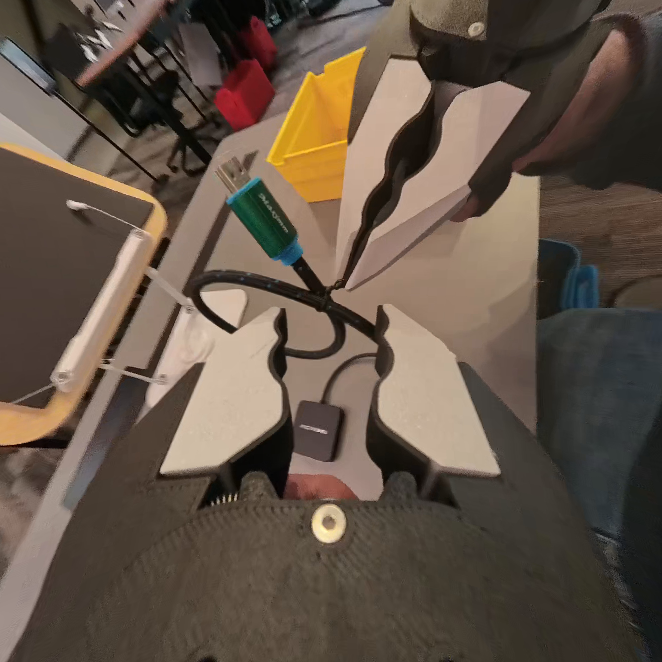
Estimate the distance from the camera to the spot at pixel column 98, row 220. No need to be exact. Spell it out. fourteen inches
Estimate the distance from the camera to the spot at pixel column 655, row 471. No need to be exact. Spell it out. eight inches
Estimate the distance from the camera to the spot at pixel column 204, row 129. No need to be exact. Spell it out. one hundred thirteen inches
Estimate the distance from the camera to the spot at pixel column 349, row 28. No need to be exact. Spell it out. ninety-one inches
Estimate the distance from the camera to the spot at pixel column 1, row 510. No need to be exact. Spell it out. seventy-one inches
Estimate the distance from the camera to the spot at pixel column 347, row 222. No need to be exact. Spell it out. five inches
